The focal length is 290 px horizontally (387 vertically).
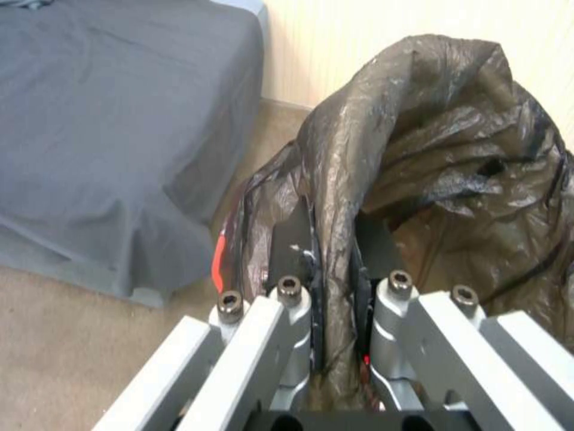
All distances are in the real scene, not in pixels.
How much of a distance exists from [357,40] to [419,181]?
934 mm

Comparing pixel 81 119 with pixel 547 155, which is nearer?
pixel 547 155

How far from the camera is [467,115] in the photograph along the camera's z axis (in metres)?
0.183

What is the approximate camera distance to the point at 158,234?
17.79 inches

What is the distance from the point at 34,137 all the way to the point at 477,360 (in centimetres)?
60.3

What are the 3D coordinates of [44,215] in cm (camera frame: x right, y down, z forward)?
(-35.6, -0.5, 42.6)

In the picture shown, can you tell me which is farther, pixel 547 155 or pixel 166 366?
pixel 547 155

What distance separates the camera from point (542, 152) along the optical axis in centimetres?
18.7

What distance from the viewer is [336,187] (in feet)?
0.394

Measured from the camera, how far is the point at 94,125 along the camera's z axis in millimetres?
493

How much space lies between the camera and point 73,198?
42.1 cm

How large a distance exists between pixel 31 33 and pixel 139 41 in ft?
0.773

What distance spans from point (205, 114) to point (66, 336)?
0.436m

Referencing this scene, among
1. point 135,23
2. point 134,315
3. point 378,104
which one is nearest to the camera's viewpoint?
point 378,104

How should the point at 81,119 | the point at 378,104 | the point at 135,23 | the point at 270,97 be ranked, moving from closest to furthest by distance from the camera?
the point at 378,104
the point at 81,119
the point at 135,23
the point at 270,97

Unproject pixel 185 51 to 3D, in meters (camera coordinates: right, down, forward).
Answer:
(-0.238, -0.293, 0.681)

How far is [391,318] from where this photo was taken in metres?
0.096

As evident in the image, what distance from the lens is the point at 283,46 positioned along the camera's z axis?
106.3cm

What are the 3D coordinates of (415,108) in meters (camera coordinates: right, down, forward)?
(0.074, -0.049, 0.172)

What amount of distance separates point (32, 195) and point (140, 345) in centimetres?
28.3

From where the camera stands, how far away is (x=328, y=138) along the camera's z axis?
0.134 m

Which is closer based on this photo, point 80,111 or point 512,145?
point 512,145

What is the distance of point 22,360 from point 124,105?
0.413 meters
